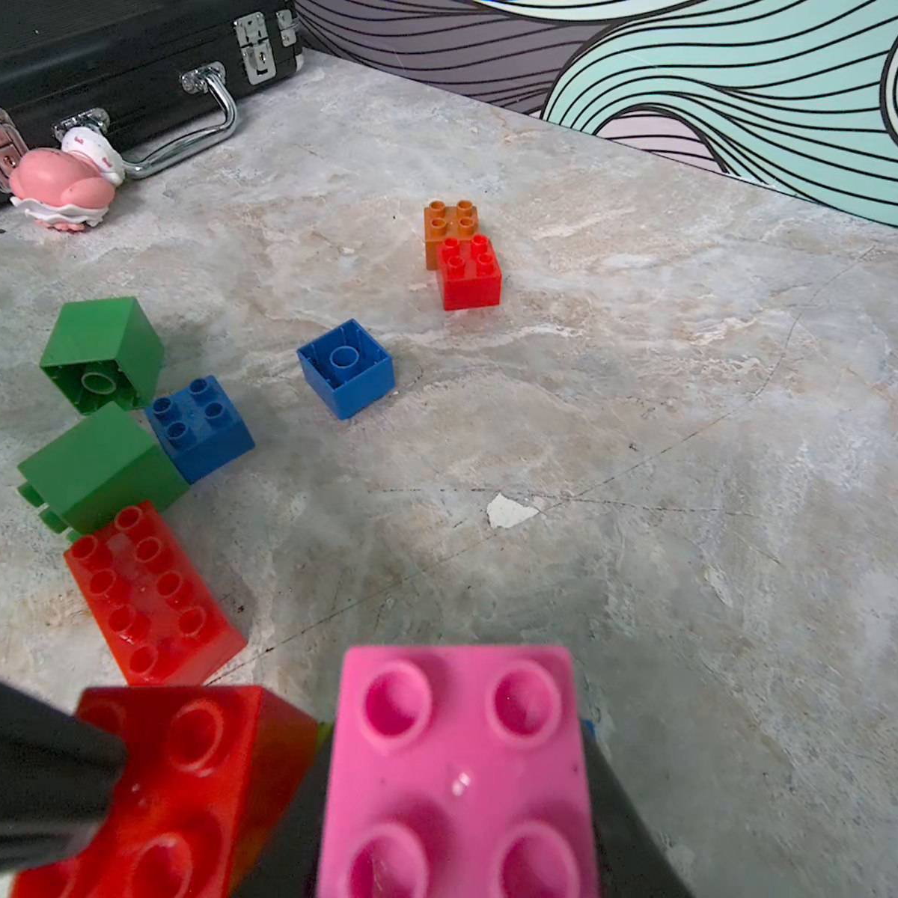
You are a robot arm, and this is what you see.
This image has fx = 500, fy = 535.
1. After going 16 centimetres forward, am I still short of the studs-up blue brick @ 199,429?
no
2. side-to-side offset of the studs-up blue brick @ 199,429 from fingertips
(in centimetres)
10.6 centimetres left
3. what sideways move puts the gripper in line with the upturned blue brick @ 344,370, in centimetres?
4.8 centimetres left
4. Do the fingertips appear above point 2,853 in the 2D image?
yes
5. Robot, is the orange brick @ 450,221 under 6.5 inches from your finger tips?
no
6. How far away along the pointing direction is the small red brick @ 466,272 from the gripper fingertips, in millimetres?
219 millimetres
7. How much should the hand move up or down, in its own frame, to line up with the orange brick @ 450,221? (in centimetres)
6.4 centimetres up
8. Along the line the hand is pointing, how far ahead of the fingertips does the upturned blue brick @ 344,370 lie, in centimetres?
15.7 centimetres
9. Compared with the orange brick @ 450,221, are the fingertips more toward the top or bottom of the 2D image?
bottom
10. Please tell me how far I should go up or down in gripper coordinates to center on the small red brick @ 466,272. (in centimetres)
4.3 centimetres up
